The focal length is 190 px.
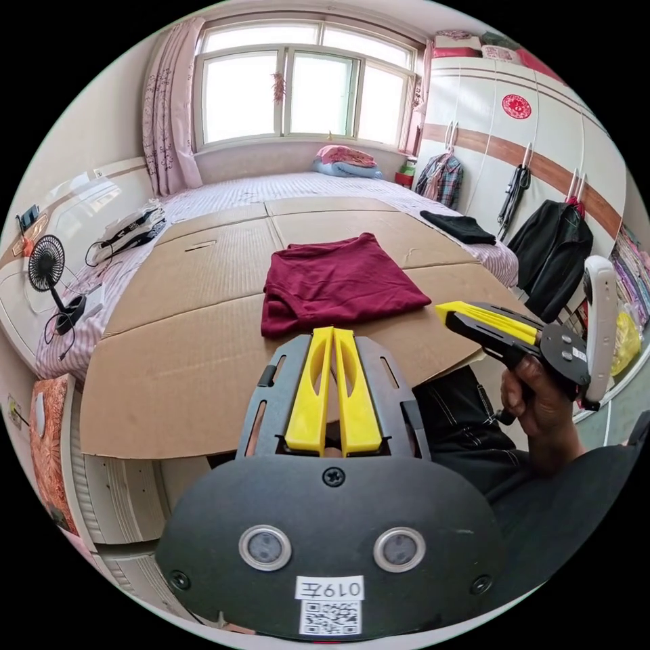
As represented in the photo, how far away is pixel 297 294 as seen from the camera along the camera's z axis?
0.354 meters

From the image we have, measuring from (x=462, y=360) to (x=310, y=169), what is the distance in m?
2.728

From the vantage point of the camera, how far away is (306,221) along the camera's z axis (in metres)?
0.705

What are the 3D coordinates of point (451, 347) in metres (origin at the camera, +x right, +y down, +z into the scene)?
(0.247, 0.036, 0.341)

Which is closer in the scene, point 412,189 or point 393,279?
point 393,279

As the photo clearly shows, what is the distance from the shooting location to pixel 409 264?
53.0 centimetres

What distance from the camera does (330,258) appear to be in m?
0.454

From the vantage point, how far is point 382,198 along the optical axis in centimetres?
121.7

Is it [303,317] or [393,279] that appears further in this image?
[393,279]

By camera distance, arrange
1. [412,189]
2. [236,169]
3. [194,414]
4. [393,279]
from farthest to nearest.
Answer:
[412,189]
[236,169]
[393,279]
[194,414]

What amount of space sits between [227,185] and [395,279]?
2.131m

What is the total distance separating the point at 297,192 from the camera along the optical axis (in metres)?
1.164

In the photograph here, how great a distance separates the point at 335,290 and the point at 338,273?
0.195 feet

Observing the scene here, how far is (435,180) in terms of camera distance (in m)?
1.642

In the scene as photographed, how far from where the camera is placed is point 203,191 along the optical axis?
1393mm

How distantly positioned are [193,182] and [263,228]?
6.755 ft

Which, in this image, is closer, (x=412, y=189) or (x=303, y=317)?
(x=303, y=317)

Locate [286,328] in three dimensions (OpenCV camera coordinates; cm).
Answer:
(-7.1, -0.2, 31.6)

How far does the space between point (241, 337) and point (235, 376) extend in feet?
0.250

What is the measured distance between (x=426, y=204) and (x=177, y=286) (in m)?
1.700

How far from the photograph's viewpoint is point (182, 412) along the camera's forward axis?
22.4 cm

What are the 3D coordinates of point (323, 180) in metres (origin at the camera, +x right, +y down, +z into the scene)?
(-0.050, -1.436, 1.514)

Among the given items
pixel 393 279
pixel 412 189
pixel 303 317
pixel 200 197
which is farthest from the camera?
pixel 412 189
